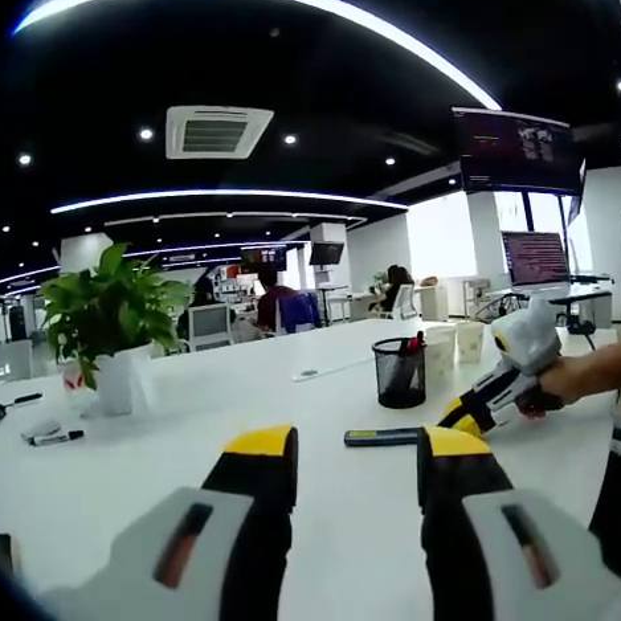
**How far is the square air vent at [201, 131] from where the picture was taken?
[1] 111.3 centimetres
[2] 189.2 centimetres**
[2] 189.2 centimetres

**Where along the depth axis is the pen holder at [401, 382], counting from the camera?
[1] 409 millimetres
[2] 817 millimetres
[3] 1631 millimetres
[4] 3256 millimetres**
[1] 409 millimetres

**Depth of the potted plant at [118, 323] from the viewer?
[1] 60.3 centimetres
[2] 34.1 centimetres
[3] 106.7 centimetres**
[2] 34.1 centimetres

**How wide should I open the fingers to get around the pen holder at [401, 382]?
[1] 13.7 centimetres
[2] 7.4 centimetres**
[2] 7.4 centimetres

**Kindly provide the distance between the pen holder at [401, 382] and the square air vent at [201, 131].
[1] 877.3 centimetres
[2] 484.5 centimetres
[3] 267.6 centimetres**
[3] 267.6 centimetres

